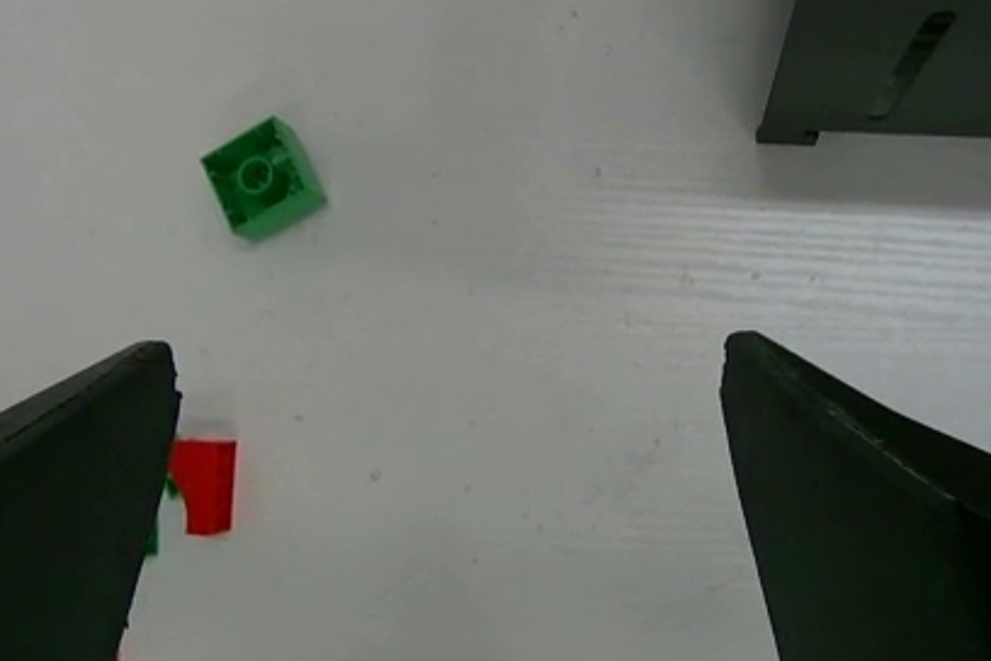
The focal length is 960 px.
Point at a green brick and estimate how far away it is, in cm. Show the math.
Pixel: (268, 188)
Opposite edges: (241, 136), (286, 227)
Apparent size = √((286 - 241)² + (227 - 136)²) = 102 px
Actual size ≈ 3.6 cm
Depth = focal length × actual size / apparent size = 960 × 3.6 / 102 = 33.9 cm
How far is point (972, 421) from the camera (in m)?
0.296
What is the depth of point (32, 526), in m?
0.101
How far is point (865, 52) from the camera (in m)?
0.236
